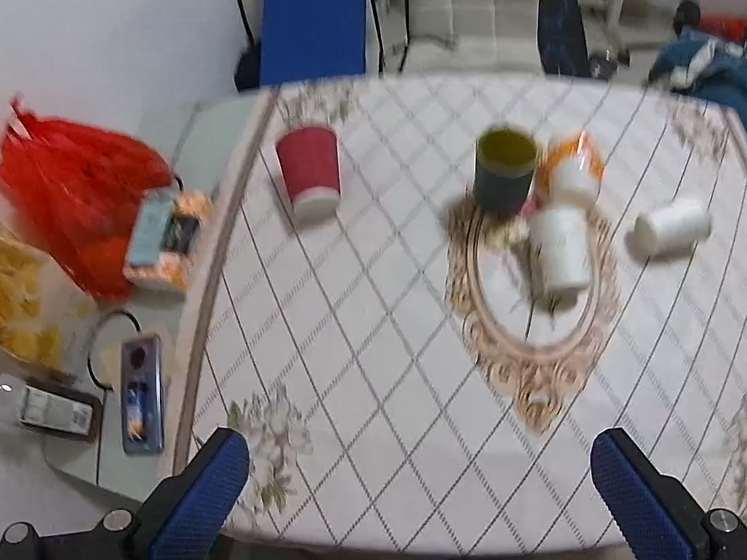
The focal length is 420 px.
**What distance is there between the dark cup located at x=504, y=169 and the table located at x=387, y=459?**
~13.4 inches

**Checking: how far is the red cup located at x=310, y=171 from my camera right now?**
~19.8 inches

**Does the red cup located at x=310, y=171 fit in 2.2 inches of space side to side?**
no

